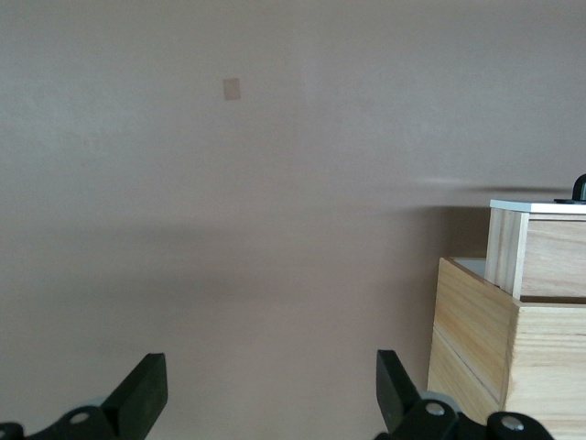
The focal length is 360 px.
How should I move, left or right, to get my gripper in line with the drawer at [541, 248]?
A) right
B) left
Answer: A
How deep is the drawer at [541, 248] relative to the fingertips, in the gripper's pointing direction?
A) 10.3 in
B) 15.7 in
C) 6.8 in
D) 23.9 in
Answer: A
